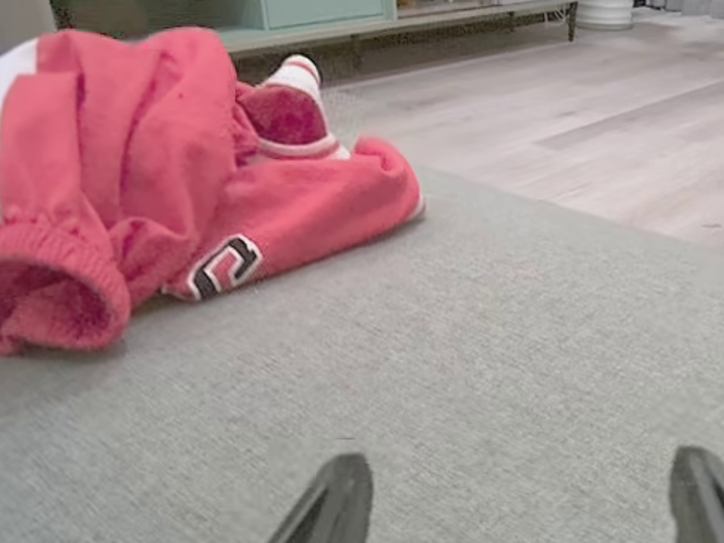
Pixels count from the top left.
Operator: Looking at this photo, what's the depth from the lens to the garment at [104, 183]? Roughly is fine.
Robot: It's 14 inches away.
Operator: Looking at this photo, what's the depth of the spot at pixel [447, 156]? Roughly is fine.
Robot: It's 70 inches away.
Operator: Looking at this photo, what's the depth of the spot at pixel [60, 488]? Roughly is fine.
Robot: It's 10 inches away.
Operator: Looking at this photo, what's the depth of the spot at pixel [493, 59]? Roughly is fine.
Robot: It's 107 inches away.
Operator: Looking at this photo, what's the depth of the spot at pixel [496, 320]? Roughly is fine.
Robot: It's 12 inches away.
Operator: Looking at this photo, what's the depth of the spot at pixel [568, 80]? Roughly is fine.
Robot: It's 96 inches away.
